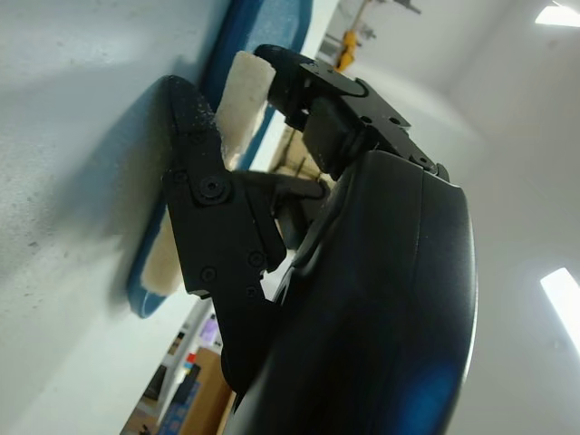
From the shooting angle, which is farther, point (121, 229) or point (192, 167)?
point (121, 229)

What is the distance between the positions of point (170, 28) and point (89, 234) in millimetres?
85

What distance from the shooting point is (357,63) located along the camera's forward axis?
140.46 inches

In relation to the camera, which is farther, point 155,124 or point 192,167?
point 155,124

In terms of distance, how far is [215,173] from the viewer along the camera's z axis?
80 mm

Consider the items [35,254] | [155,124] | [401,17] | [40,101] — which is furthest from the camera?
[401,17]

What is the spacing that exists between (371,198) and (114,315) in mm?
188

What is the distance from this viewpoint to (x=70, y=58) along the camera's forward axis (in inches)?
2.61

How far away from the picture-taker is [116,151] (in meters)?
0.101

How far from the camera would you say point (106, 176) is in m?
0.102

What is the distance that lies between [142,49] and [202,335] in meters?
1.700

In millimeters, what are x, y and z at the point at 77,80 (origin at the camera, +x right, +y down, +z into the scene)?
(-54, -35, 71)

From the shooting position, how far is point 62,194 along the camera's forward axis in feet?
0.281

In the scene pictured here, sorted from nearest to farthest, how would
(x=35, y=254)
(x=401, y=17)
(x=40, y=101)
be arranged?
(x=40, y=101)
(x=35, y=254)
(x=401, y=17)

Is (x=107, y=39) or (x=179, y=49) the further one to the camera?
(x=179, y=49)

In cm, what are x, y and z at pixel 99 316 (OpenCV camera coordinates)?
(-10.5, 6.0, 15.6)

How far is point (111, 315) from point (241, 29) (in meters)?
0.181

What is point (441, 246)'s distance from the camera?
0.060 metres

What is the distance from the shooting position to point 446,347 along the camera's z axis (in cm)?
5.2

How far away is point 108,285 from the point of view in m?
0.149

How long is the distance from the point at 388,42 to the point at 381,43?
3.00 inches

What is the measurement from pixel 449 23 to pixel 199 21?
169.92 inches

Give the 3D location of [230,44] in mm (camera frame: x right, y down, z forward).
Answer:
(-23, -78, 127)
